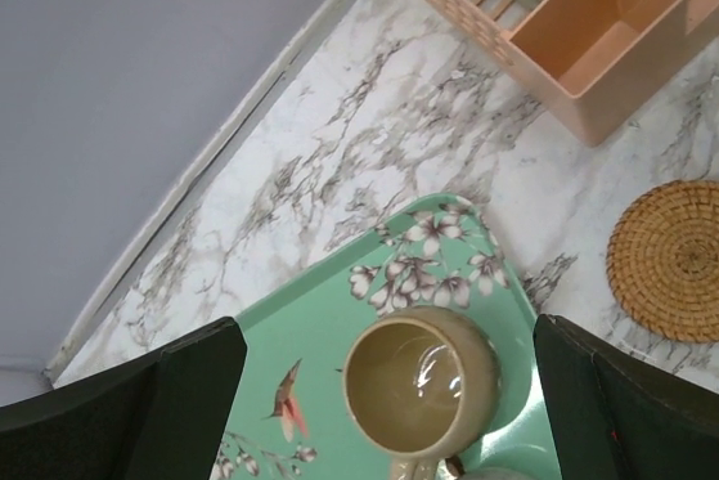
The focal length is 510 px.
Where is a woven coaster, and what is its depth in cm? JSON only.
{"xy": [700, 260], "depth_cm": 32.5}
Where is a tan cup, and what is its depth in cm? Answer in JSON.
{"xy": [421, 376], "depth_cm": 38.4}
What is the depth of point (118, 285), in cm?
59.2
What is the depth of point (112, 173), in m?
0.51
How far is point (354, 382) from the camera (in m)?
0.33
